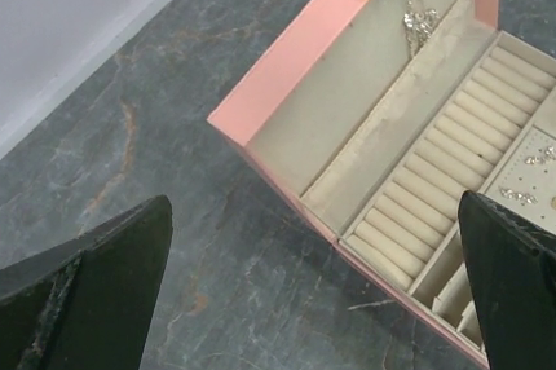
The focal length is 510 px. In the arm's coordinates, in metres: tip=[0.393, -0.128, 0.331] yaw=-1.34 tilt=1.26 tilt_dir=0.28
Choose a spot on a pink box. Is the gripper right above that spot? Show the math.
Pink box: at (370, 131)
Going straight down, the gripper lands at: (374, 297)
Offset right in the image ≈ 0.008 m
Offset up in the image ≈ 0.107 m
Image right, in the arm's axes = (cos(yaw), sin(yaw)) = (cos(-1.34), sin(-1.34)) = (0.229, -0.973)
Image up, in the arm's axes = (-sin(yaw), cos(yaw)) = (0.973, 0.229)
Move = offset right * image right + offset up * image up = 0.008 * (0.229, -0.973) + 0.107 * (0.973, 0.229) = (0.106, 0.017) m
Goal = tip + move = (0.393, -0.128) + (0.106, 0.017) = (0.499, -0.111) m
Length of the move = sqrt(0.106^2 + 0.017^2) = 0.107 m
Lined up (within 0.02 m)? 0.107 >= 0.02, so no
